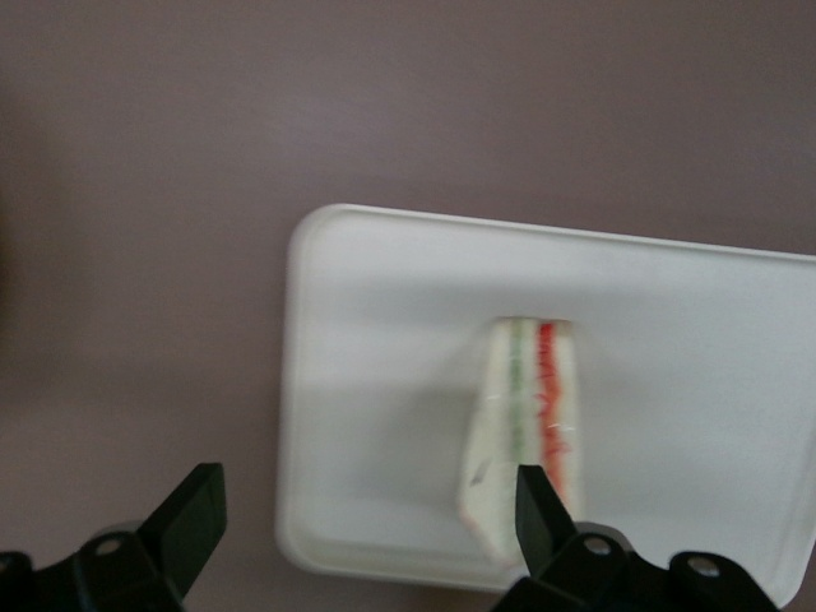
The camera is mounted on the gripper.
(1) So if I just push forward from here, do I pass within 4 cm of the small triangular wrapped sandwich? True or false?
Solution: false
